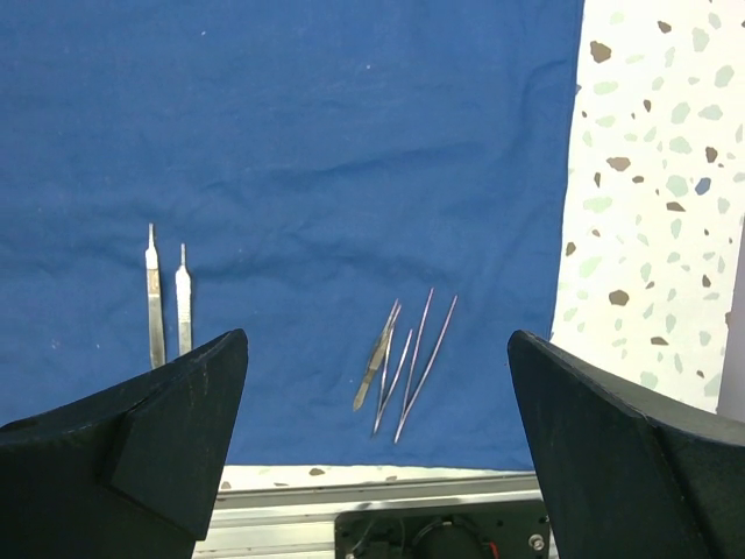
Q1. In the photo, does the cloth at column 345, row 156 appear to the left of the hand?
a. No
b. Yes
A1. b

Q2. Estimate how much forward motion is left before the fingertips draw even with the tweezers at column 378, row 348.
a. 59 millimeters
b. 243 millimeters
c. 120 millimeters
A2. c

